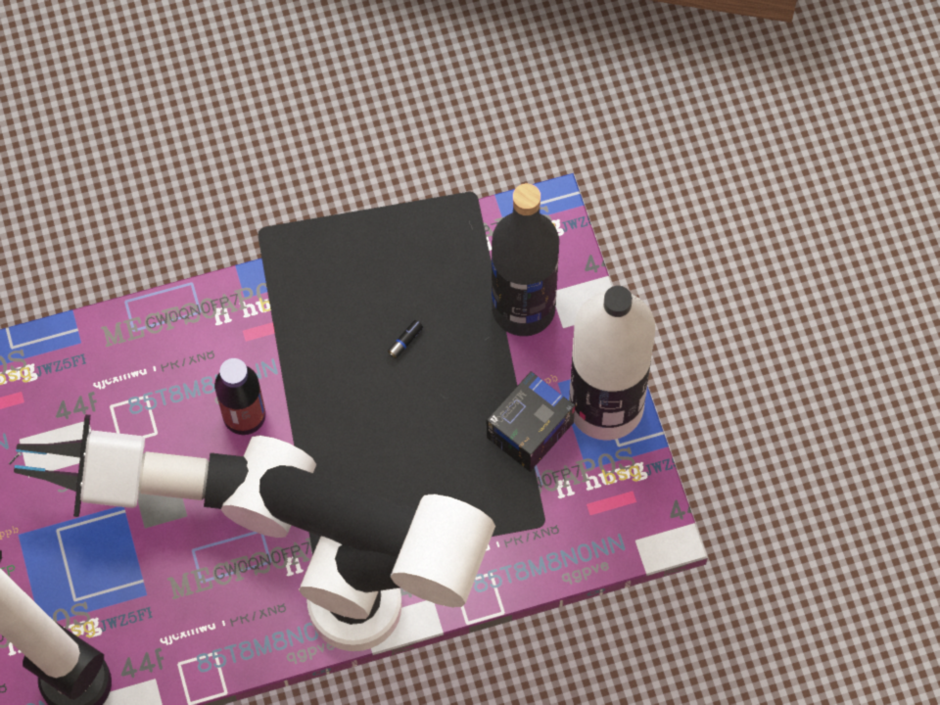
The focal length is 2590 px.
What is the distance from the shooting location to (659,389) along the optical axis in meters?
3.821

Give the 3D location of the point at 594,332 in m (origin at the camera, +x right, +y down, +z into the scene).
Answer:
(0.134, -0.022, 2.774)

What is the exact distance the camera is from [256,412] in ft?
9.733

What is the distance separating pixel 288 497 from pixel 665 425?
1.100 m

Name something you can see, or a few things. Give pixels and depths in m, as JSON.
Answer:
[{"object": "battery", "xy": [405, 339], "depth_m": 3.039}]

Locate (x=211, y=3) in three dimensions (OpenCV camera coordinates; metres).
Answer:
(-0.408, -0.550, 4.076)

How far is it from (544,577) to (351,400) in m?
0.311

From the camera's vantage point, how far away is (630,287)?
3.884 meters

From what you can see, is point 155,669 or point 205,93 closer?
point 155,669

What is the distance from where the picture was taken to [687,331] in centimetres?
385.6

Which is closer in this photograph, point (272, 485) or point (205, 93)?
point (272, 485)

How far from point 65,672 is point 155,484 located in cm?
23.9

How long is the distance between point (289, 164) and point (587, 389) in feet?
3.954

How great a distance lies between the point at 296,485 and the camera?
281.4 cm

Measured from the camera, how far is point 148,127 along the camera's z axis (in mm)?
3993

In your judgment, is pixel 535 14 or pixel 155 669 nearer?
pixel 155 669

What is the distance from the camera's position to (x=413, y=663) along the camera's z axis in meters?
3.666

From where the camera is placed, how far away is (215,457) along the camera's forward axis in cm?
288.7
